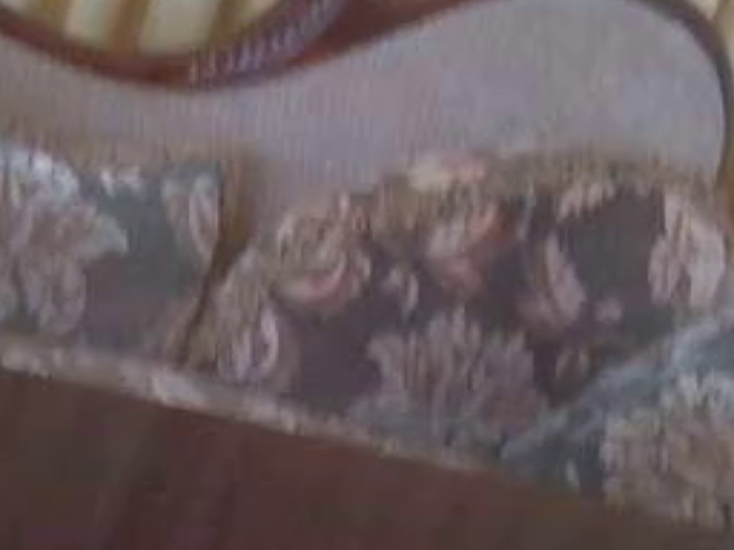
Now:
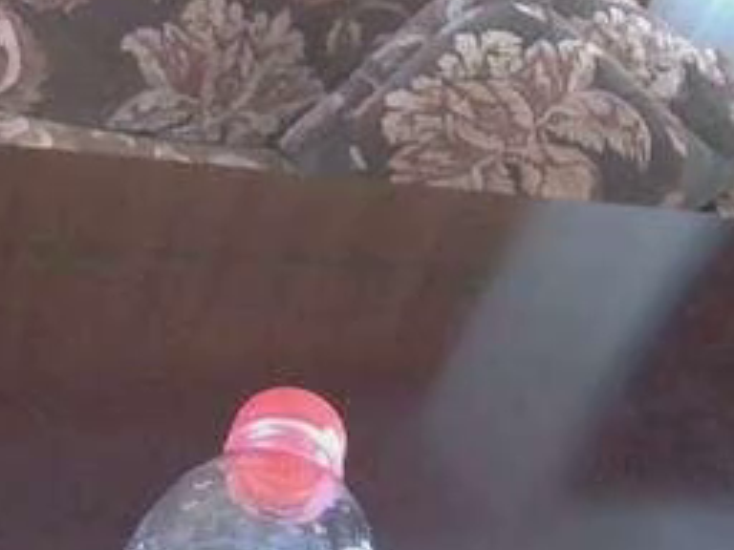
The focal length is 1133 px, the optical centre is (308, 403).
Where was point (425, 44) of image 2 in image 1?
[649, 380]
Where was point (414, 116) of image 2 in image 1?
[630, 443]
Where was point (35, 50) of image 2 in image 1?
[292, 346]
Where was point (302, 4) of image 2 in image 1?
[536, 332]
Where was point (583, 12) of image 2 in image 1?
out of view
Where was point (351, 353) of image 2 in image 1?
out of view
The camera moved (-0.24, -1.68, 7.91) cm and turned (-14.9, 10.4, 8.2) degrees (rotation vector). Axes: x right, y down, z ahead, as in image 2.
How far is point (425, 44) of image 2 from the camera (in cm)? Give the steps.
Match in image 1: (649, 380)
Lens distortion: small
Corrected for the turn = (649, 380) rotated by (14.9, -10.4, -8.2) degrees = (416, 48)
Disparity in x = 416 - 425 = -9 px, too small to triangulate
Estimated depth ≈ 132.6 cm
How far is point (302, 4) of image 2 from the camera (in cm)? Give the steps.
Match in image 1: (536, 332)
Lens distortion: small
Corrected for the turn = (536, 332) rotated by (14.9, -10.4, -8.2) degrees = (299, 10)
Disparity in y = 10 - 4 = 6 px, too small to triangulate
Estimated depth ≈ 145.4 cm
